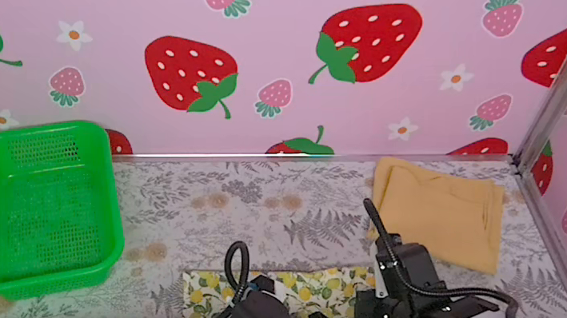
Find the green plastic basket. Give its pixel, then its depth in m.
(41, 216), 1.138 m
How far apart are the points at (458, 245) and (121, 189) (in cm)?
66.1
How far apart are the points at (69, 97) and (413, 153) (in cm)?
73.3
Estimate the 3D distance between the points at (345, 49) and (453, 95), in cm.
25.4
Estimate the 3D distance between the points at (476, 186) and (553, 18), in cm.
33.7
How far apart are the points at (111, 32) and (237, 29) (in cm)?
22.9
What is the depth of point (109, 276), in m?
1.04
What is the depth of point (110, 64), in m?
1.11
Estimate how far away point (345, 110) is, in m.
1.18
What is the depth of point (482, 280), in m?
1.06
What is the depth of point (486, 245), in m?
1.08
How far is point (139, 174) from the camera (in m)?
1.23
